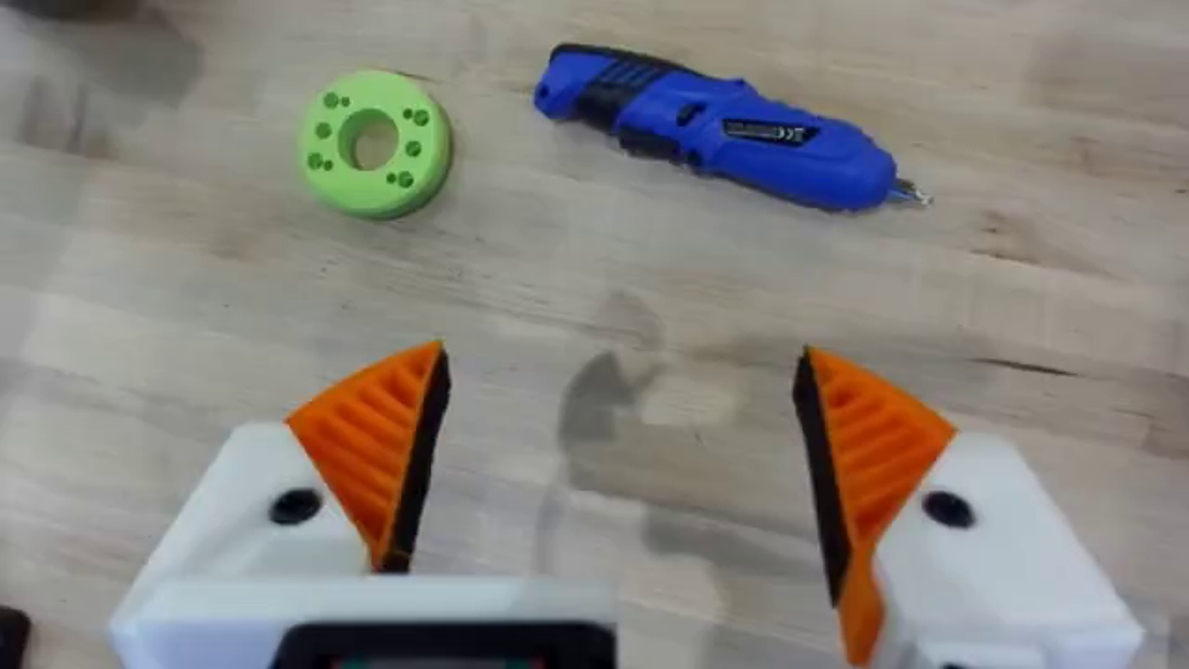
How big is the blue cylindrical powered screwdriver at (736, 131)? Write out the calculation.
Physical size ~ 21.9 cm
Endpoints: (545, 74), (914, 185)
Size in the image = sqrt((914 - 545)**2 + (185 - 74)**2) = 385 px
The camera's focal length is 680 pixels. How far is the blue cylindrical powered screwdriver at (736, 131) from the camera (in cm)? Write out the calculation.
Depth = focal length * physical size / size in the image = 680 * 21.9 / 385 = 38.7 cm
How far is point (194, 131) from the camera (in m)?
0.438
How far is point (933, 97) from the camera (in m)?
0.396
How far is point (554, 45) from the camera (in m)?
0.420
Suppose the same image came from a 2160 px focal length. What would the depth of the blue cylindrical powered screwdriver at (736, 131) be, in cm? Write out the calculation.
Depth = focal length * physical size / size in the image = 2160 * 21.9 / 385 = 122.9 cm
